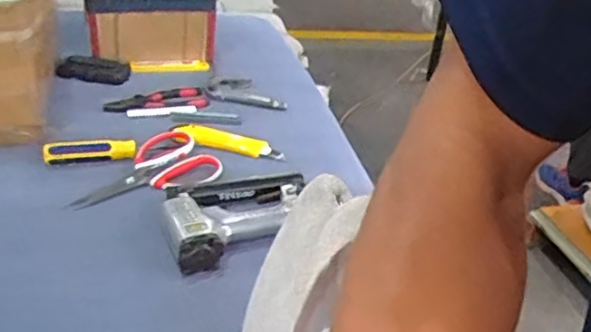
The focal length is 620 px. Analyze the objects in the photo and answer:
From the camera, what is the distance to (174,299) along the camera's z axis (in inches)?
24.54

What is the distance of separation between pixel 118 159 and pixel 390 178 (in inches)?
23.83

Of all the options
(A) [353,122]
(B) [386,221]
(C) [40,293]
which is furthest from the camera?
(A) [353,122]

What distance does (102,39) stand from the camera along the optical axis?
3.336 feet

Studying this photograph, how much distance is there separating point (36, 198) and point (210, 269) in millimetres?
241

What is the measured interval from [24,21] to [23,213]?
8.90 inches

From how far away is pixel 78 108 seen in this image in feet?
2.954

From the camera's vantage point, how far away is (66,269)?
24.90 inches

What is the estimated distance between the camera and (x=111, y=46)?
3.398ft

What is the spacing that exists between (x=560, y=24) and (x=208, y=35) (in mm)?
857

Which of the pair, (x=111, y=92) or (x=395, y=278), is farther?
(x=111, y=92)

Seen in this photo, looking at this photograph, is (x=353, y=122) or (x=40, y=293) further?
(x=353, y=122)

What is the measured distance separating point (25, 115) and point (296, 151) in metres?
0.370

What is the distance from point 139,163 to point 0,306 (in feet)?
0.868

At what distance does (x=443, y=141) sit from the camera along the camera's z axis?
276 mm

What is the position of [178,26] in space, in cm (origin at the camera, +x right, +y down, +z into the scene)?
(-20.3, -24.0, 106.6)

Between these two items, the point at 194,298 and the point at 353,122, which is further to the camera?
the point at 353,122

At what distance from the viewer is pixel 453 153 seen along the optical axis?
27.1 centimetres

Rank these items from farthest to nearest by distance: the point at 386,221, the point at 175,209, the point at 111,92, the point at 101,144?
the point at 111,92 > the point at 101,144 > the point at 175,209 > the point at 386,221

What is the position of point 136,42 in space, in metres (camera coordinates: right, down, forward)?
(-0.273, -0.212, 1.059)

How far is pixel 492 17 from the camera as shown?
267 mm

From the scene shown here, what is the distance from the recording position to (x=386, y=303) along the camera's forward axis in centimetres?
25.0

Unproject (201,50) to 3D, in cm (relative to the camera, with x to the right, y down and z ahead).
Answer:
(-16.7, -20.5, 109.7)
